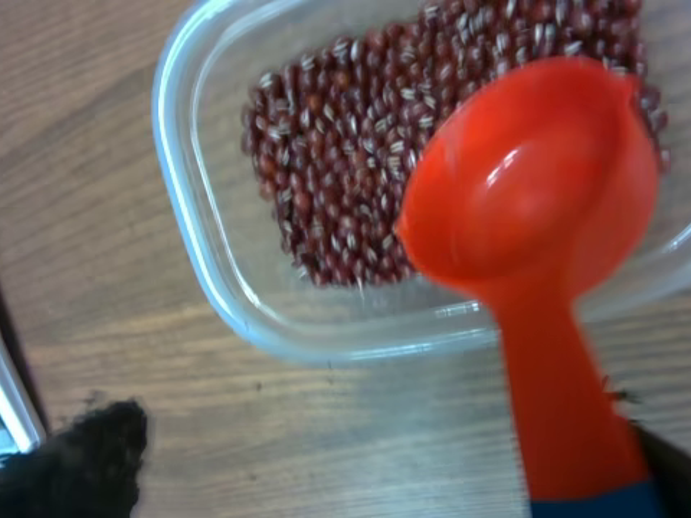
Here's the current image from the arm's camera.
Operator: What's the depth of the point at [366, 82] in this frame in cm? Number only.
Robot: 16.5
Operator: Which is nearest the camera out of the point at [634, 266] and the point at [451, 182]?
Robot: point at [451, 182]
Operator: How far away does the point at [579, 140] sit from the point where this was shot in cm? Number only.
Robot: 12.2
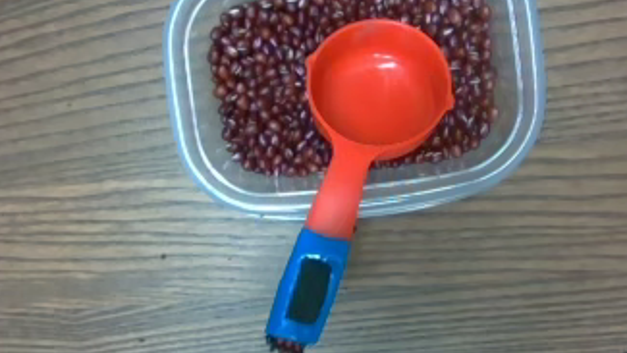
Operator: What's the depth of the point at [74, 190] in this frame in cm? Number only.
Robot: 35.7
Operator: How far away does the point at [85, 222] sit from the point where this was shot in cm? Number only.
Robot: 35.7
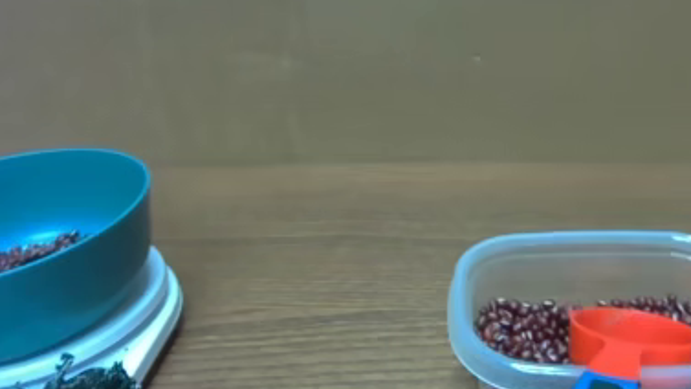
Operator: What's the depth of the point at [54, 96] in this frame in cm? Number only.
Robot: 67.7
Operator: How far away does the point at [688, 224] sit from the point where this was shot in cm? Number only.
Robot: 46.8
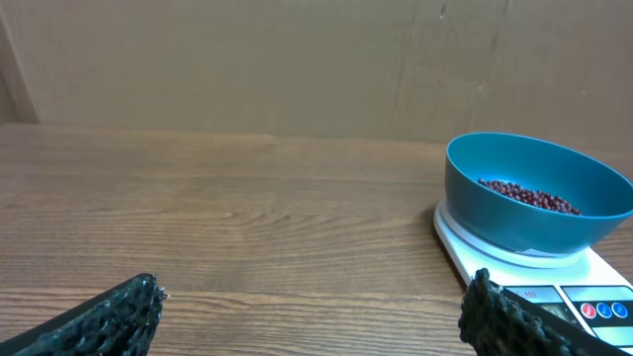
Operator: What's the depth of the point at [32, 129] in this frame in cm? Number only.
Robot: 57.9
Operator: How far away does the point at [576, 319] sit from the point where this was shot in cm? Number only.
Robot: 26.8
